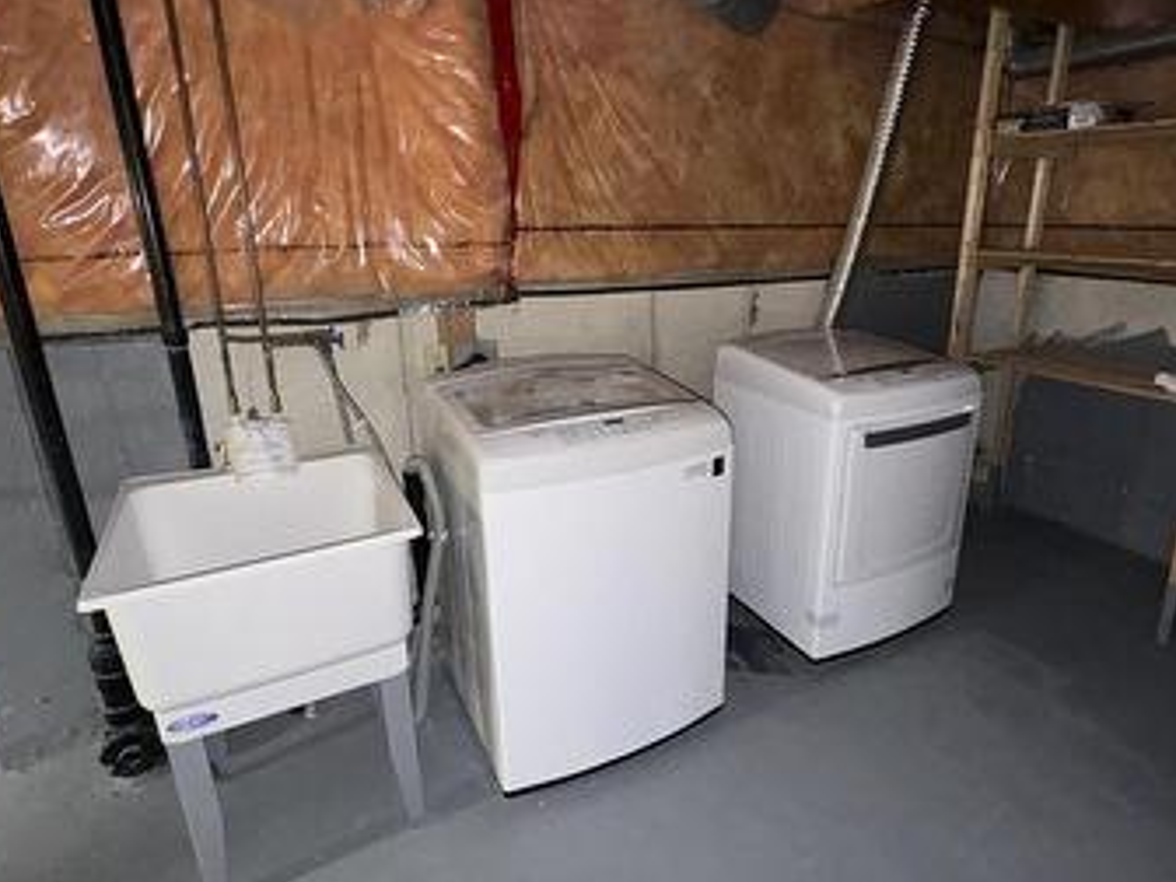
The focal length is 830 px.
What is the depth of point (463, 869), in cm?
169.7
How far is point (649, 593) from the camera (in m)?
1.824
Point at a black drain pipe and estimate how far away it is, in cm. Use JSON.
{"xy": [29, 348], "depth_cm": 167.9}
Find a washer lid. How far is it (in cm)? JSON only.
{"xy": [558, 390], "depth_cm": 193.1}
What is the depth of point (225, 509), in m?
1.766
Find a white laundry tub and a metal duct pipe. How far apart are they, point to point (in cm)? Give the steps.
White laundry tub: at (257, 586), depth ~ 141.5 cm
Metal duct pipe: at (876, 159), depth ~ 265.0 cm
Gap in the image plane ~ 178.5 cm
Depth gap = 265.0 - 141.5 = 123.5 cm
Distance = sqrt(gap in the image plane**2 + depth gap**2) = sqrt(178.5**2 + 123.5**2) = 217.1 cm
